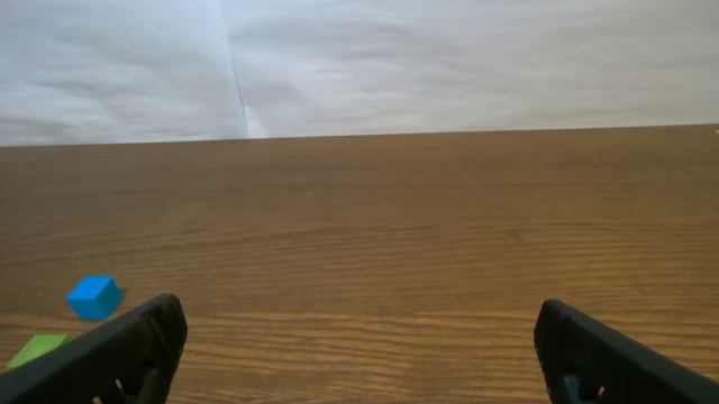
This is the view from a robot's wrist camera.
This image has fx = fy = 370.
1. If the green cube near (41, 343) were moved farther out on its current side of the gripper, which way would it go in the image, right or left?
left
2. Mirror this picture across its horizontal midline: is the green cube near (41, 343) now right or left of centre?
left
